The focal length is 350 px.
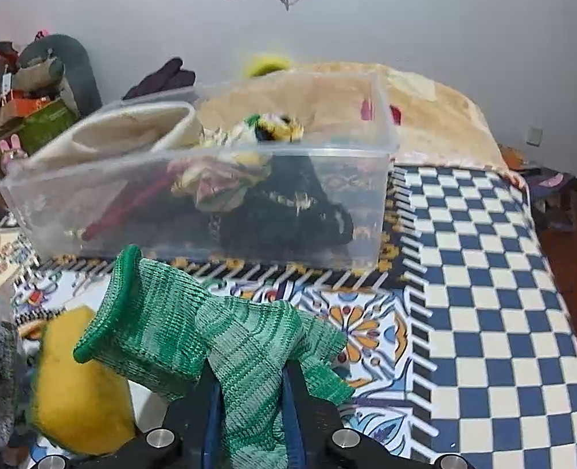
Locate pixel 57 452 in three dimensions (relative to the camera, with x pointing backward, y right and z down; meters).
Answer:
(-0.113, -0.104, 0.097)

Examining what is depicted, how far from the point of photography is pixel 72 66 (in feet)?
4.54

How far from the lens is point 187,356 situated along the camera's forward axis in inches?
4.33

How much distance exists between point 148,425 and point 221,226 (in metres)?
0.11

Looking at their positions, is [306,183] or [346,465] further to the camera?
[306,183]

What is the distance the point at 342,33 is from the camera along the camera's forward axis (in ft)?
4.42

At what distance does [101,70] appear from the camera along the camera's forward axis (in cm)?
151.7

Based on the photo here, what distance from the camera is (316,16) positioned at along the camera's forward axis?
4.313 feet

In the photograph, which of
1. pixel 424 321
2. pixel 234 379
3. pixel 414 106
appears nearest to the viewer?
pixel 234 379

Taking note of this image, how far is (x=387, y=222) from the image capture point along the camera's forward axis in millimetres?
226

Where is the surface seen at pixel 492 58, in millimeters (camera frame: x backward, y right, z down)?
(-1266, 935, -824)

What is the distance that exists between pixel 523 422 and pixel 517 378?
0.072 ft

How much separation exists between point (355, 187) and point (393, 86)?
690 mm

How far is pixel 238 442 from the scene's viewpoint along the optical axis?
0.09m

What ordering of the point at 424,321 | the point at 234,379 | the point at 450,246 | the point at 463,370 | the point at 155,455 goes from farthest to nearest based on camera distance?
the point at 450,246, the point at 424,321, the point at 463,370, the point at 234,379, the point at 155,455

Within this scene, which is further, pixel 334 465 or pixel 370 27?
pixel 370 27

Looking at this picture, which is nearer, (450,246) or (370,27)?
(450,246)

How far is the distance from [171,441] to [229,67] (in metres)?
1.67

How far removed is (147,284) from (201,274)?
8.3cm

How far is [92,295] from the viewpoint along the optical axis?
200 mm

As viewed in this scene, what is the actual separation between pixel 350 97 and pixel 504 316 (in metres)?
0.21

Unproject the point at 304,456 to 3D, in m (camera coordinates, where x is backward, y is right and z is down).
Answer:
(-0.069, 0.005, 0.050)

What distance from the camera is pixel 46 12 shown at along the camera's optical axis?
1291 millimetres
